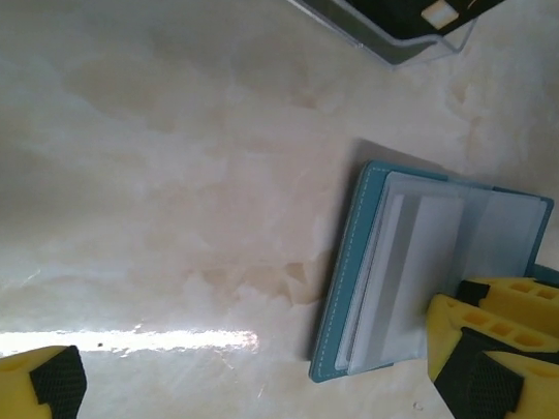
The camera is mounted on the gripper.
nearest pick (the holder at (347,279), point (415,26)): Point (415,26).
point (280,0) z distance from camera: 144 mm.
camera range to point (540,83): 226 mm.
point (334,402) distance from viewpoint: 210 mm.
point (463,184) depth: 209 mm.
